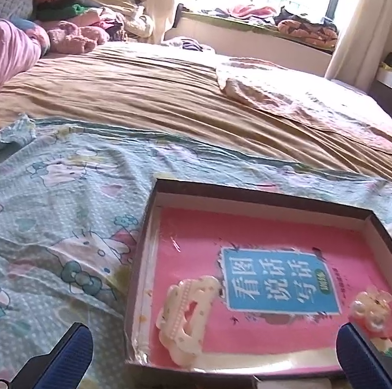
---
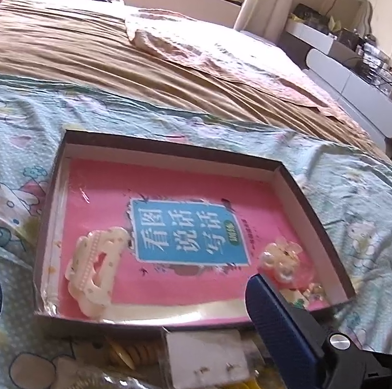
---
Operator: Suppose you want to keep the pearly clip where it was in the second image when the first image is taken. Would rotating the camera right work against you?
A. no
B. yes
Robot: A. no
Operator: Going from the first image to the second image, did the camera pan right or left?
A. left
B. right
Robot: B. right
